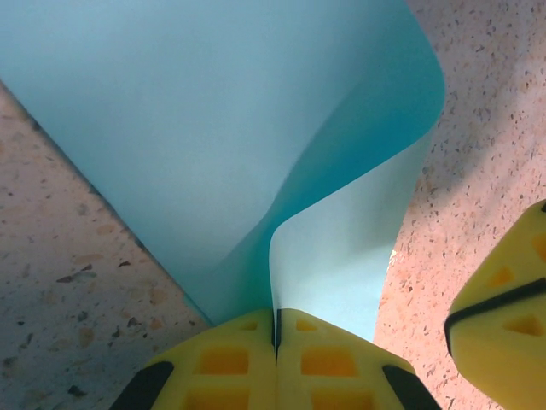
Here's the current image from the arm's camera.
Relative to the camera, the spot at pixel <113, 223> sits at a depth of 7 cm.
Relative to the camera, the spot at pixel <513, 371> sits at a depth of 6 cm.
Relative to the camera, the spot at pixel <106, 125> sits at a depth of 7 cm.
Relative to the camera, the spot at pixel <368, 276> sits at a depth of 11 cm.
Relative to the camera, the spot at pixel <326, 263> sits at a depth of 10 cm.
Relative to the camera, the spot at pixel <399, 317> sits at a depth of 12 cm.
